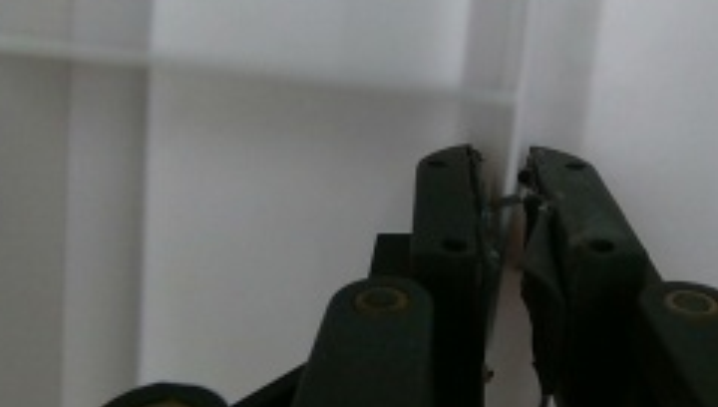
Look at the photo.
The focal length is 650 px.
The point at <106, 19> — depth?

Roughly 14.1 centimeters from the viewpoint.

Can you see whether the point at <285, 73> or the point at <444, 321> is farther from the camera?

Farther: the point at <285, 73>

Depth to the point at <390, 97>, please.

Around 13.6 centimeters.

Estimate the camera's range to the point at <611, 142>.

It's about 13.0 centimeters away.

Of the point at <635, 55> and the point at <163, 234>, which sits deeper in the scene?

the point at <163, 234>

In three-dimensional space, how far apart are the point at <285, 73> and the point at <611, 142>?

Somewhere around 7.0 centimeters.

